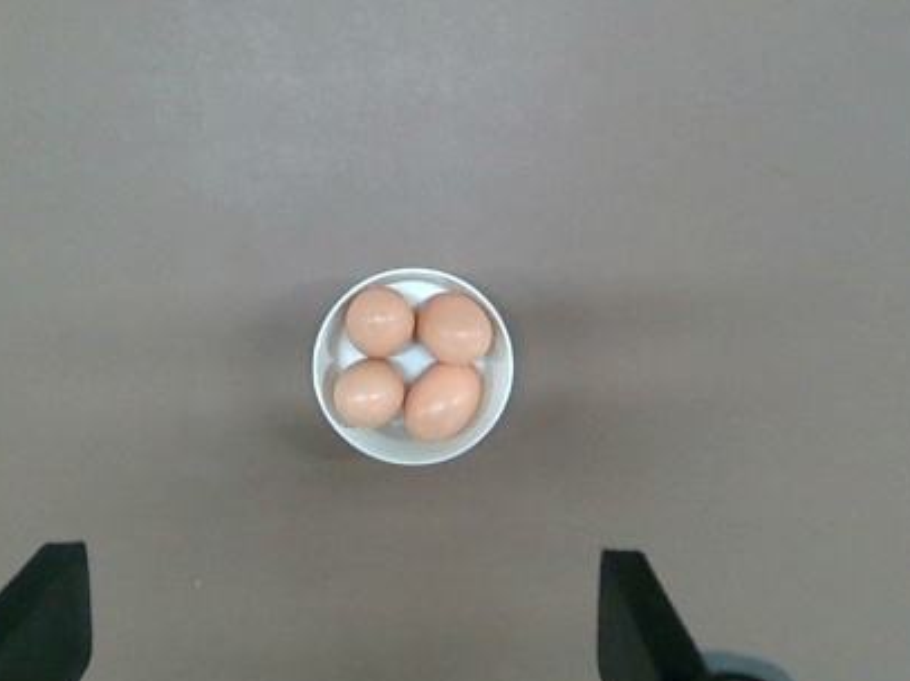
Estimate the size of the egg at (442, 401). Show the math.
Real size ≈ 4.6 cm
Edge pixels: (442, 364), (442, 440)
Size in the image = 440 − 364 = 76 px
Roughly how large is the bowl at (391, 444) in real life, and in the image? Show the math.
Real size ≈ 12.0 cm
Edge pixels: (312, 367), (512, 367)
Size in the image = 512 − 312 = 200 px
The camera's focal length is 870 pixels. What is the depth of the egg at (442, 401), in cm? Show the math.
Depth = focal length × real size / size in the image = 870 × 4.6 / 76 = 52.7 cm
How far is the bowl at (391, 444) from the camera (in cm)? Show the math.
Depth = focal length × real size / size in the image = 870 × 12.0 / 200 = 52.2 cm
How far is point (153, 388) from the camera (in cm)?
56.1
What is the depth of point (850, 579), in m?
0.584
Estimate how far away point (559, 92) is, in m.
0.550
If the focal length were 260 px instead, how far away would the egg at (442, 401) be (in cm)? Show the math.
Depth = focal length × real size / size in the image = 260 × 4.6 / 76 = 15.7 cm
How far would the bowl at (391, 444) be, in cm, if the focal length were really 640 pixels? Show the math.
Depth = focal length × real size / size in the image = 640 × 12.0 / 200 = 38.4 cm
